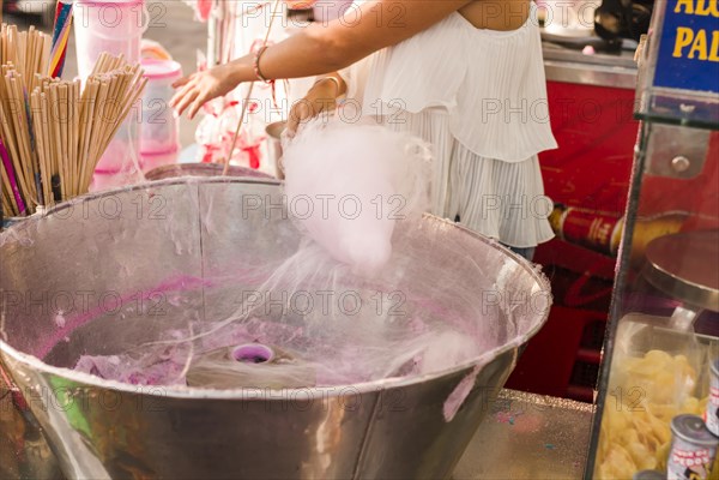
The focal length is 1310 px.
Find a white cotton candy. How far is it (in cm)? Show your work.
Location: (355, 189)
Endpoints: (318, 121), (391, 255)
Size in the image = √((391 - 318)² + (255 - 121)²) = 153 px
True size ≈ 23.0 cm
Distance from the camera = focal length × true size / size in the image = 1310 × 23.0 / 153 = 196.9 cm
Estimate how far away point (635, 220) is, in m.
1.645
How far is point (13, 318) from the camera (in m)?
1.835
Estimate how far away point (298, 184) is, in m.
2.002
